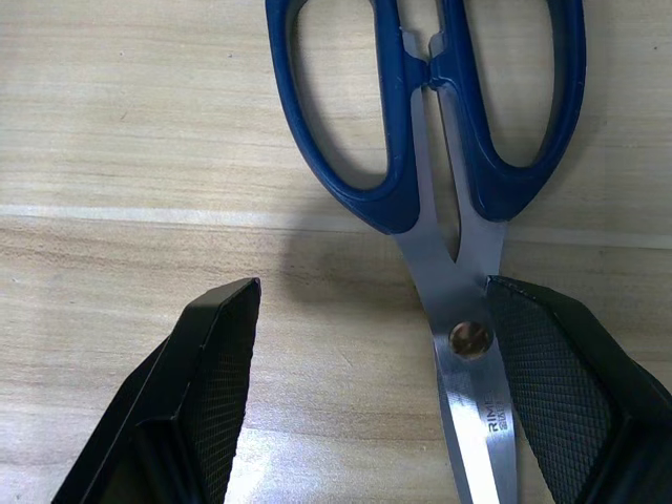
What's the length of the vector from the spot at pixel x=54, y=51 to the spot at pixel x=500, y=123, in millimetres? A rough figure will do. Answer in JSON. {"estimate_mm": 141}
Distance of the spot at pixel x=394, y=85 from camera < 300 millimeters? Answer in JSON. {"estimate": true}
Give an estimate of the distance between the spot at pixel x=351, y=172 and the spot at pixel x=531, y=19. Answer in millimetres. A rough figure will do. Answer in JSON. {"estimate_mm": 69}
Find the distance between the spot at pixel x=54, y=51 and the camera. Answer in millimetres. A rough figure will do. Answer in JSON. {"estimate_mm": 131}
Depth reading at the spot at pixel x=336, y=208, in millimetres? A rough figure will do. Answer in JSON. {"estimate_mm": 121}
